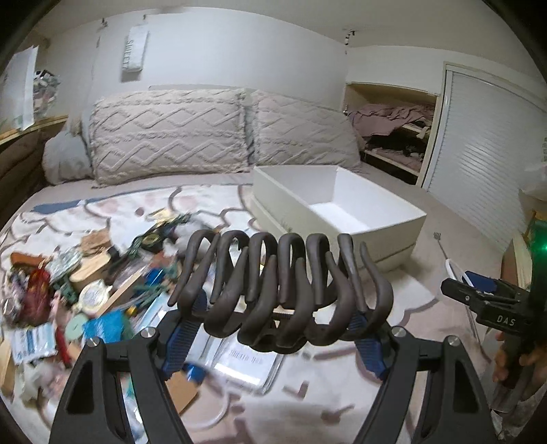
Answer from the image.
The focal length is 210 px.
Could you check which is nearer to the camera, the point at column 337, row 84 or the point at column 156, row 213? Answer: point at column 156, row 213
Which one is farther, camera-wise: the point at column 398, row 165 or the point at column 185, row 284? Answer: point at column 398, row 165
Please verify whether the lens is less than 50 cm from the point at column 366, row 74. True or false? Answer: false
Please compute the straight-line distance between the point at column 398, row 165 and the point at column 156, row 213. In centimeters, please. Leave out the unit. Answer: 133.2
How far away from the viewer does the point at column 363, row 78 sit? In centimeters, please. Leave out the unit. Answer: 111.1
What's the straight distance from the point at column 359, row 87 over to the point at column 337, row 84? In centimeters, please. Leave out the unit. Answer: 17.9
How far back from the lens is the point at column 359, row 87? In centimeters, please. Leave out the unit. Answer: 124.7
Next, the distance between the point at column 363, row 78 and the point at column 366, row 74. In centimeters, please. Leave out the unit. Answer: 4.0
